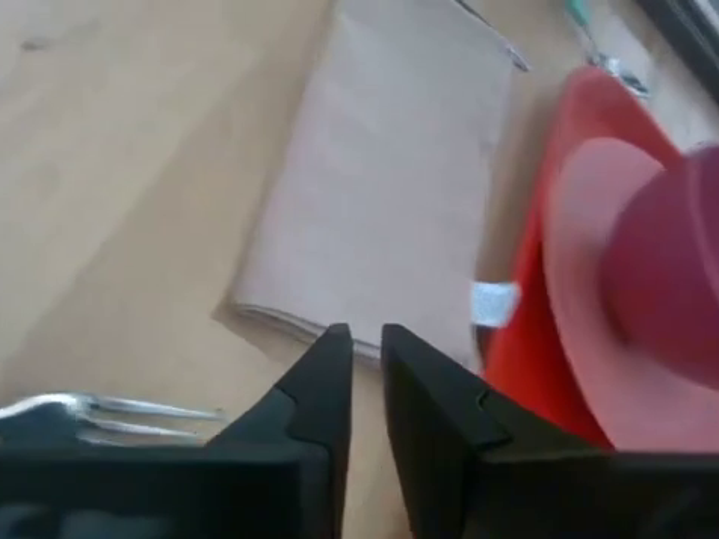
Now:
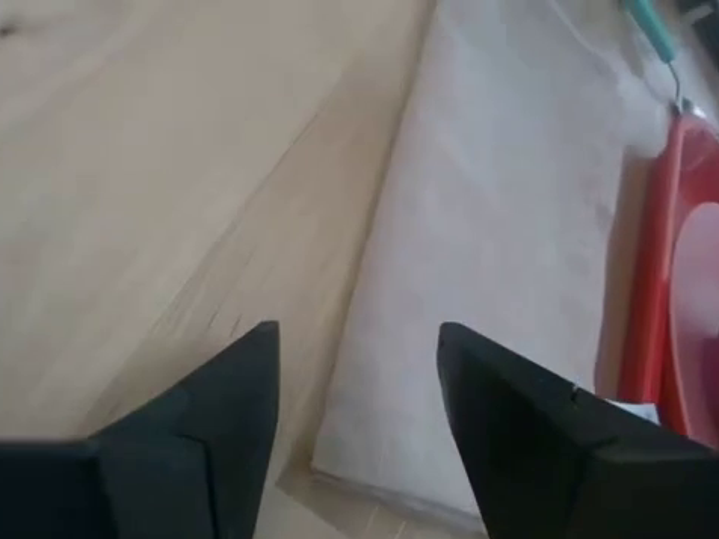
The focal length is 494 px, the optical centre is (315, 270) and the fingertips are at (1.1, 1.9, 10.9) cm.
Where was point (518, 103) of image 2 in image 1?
[411, 71]
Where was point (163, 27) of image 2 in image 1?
[129, 36]
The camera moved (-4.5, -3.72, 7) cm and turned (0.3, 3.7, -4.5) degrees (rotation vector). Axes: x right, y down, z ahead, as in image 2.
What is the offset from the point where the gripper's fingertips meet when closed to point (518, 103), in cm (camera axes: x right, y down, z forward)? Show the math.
Match in image 1: (411, 71)
Lens distortion: small
With the camera's turn undone = (411, 71) rotated by (-0.3, -3.7, 4.5) degrees = (393, 83)
Disparity in x = 393 - 518 = -125 px
Pixels from centre = 393 - 315 = 78 px
Depth = (focal length * move right - pixels from centre * move ahead) / disparity = (494 * (-4.5) - 78 * 7) / (-125) = (-2223 - 546) / (-125) = -2769 / (-125) = 22.2 cm
Right of the camera = (x - centre x) * depth / focal length = (518 - 315) * 22.2 / 494 = 9.1 cm
Down from the camera = (y - centre y) * depth / focal length = (103 - 270) * 22.2 / 494 = -7.5 cm
Offset = (right, down, depth) - fingertips = (9.1, -7.5, 22.2) - (1.1, 1.9, 10.9) = (8.0, -9.4, 11.3) cm
Between the fingers? no
